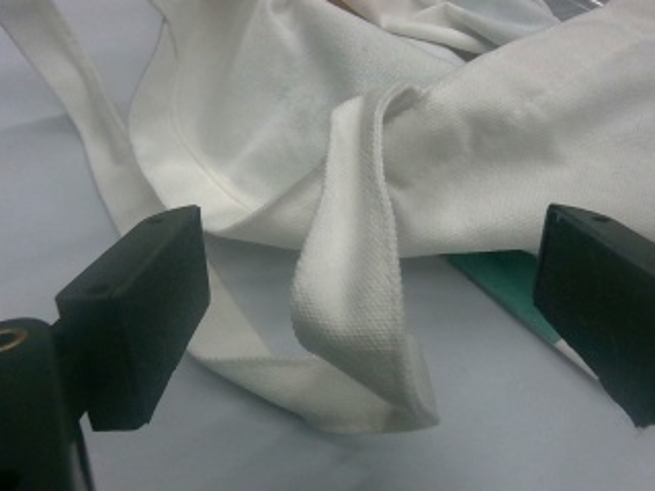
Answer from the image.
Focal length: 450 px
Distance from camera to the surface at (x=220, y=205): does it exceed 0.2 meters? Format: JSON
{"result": false}
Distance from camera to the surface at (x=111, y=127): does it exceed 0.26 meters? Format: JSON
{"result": false}
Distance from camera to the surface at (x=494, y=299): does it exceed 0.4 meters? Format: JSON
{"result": false}
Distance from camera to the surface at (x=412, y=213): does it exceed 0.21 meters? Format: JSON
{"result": false}
